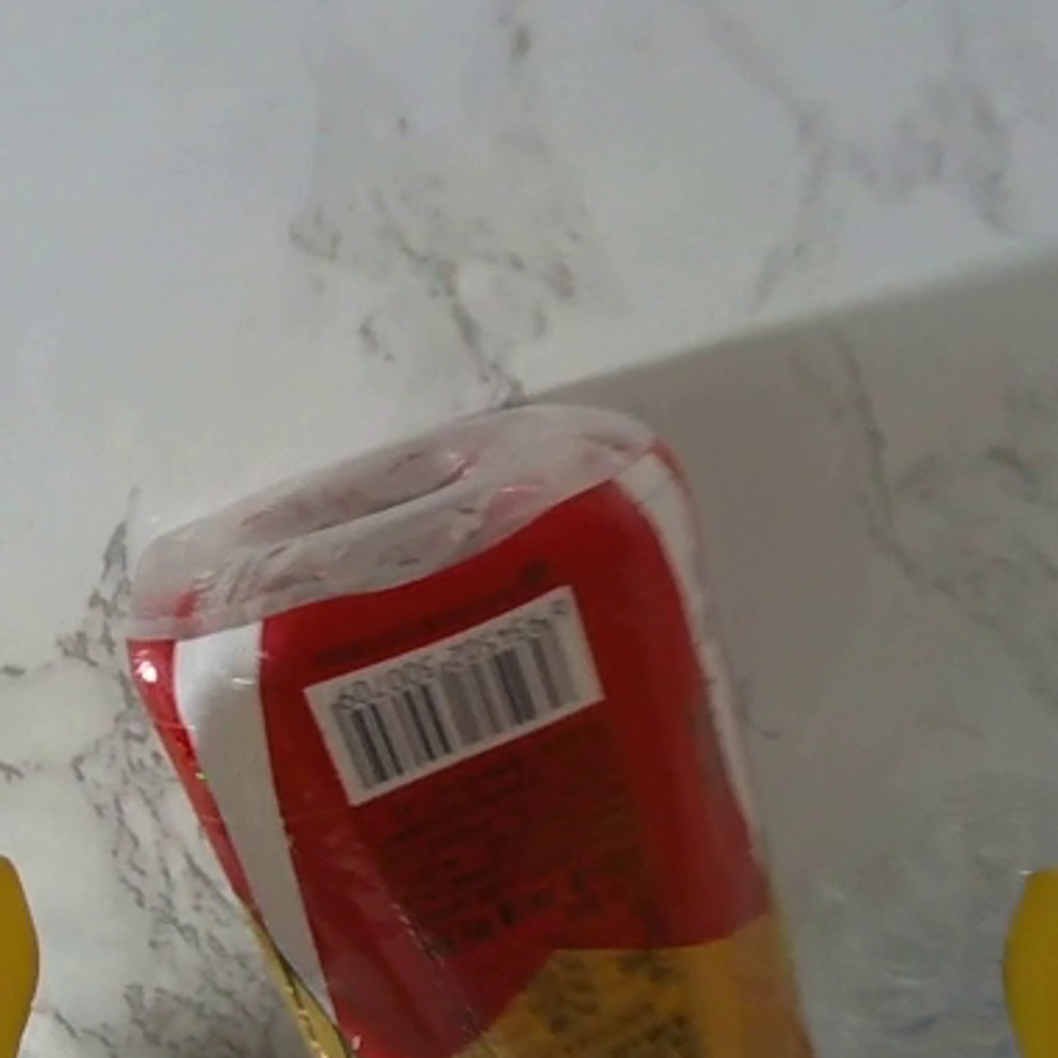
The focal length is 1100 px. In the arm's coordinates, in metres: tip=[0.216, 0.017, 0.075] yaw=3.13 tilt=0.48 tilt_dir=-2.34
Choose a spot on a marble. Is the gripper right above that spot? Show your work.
Marble: at (978, 233)
Spot straight below the gripper: (496, 886)
Error right in the picture ~ 0.099 m
Error up in the picture ~ 0.069 m
Picture right, in the arm's axes = (cos(yaw), sin(yaw)) = (cos(3.13), sin(3.13)) = (-1.000, 0.012)
Picture up, in the arm's axes = (-sin(yaw), cos(yaw)) = (-0.012, -1.000)
Move = error right * picture right + error up * picture up = 0.099 * (-1.000, 0.012) + 0.069 * (-0.012, -1.000) = (-0.100, -0.068) m
Target = tip + move = (0.216, 0.017) + (-0.100, -0.068) = (0.116, -0.051) m
Distance to move = sqrt((-0.100)**2 + (-0.068)**2) = 0.121 m
Lined up (within 0.02 m)? 0.121 >= 0.02, so no
